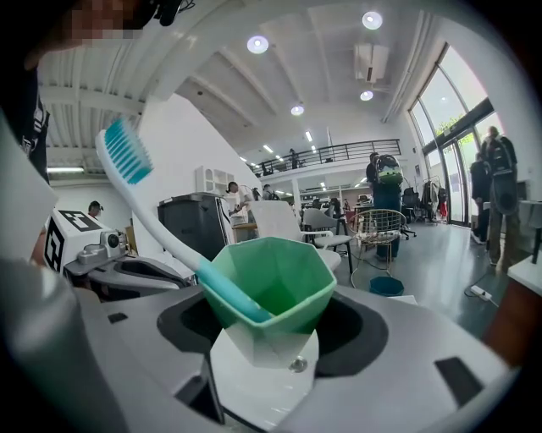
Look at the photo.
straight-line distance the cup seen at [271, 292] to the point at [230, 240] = 1.41 m
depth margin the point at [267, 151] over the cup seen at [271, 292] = 5.94 m
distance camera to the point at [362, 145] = 4.43 m
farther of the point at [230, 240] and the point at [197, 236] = the point at [230, 240]
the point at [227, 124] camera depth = 5.06 m
